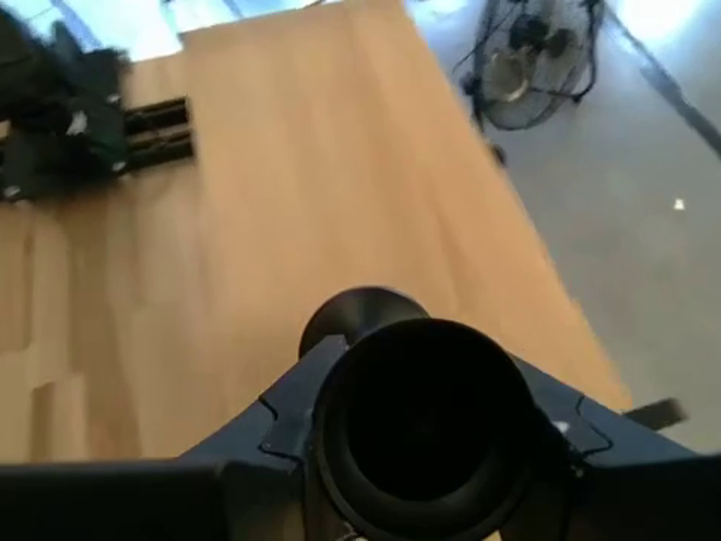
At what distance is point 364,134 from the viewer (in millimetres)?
344

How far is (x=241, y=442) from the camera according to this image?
0.061 m

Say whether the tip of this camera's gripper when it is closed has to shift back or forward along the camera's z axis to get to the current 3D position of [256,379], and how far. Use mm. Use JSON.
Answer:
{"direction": "forward", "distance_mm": 151}

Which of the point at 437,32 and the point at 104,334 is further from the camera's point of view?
the point at 437,32

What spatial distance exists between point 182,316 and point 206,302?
0.080ft

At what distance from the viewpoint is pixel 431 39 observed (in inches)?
78.25

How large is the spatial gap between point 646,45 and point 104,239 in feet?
7.211

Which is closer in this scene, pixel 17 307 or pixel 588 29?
pixel 17 307

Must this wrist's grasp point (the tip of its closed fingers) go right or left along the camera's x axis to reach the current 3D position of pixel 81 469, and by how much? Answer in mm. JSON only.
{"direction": "left", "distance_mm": 32}

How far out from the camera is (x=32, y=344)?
43.4 cm

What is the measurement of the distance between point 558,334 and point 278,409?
0.234 m

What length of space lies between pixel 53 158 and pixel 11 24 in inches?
5.36

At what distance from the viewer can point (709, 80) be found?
5.968ft

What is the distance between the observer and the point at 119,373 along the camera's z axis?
0.419 meters

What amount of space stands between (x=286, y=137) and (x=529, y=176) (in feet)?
4.669

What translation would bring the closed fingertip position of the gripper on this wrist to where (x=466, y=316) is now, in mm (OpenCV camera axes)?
(48, 7, 166)

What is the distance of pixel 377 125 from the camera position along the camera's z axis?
1.145 feet

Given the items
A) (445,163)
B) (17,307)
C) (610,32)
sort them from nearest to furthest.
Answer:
1. (445,163)
2. (17,307)
3. (610,32)

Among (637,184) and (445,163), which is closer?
(445,163)

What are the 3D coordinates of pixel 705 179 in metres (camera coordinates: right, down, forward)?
(1.143, -0.302, 1.586)

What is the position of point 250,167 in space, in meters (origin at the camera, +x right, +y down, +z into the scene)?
(-0.076, -0.071, 0.335)

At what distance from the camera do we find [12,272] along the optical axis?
0.472 metres

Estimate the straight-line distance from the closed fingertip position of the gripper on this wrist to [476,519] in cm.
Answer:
4.0

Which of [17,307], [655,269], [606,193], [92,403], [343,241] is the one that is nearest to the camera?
[343,241]

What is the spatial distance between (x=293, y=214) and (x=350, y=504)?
9.89 inches

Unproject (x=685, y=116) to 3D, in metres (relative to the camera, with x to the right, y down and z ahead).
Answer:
(1.176, -0.558, 1.731)

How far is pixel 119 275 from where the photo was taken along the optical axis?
0.469m
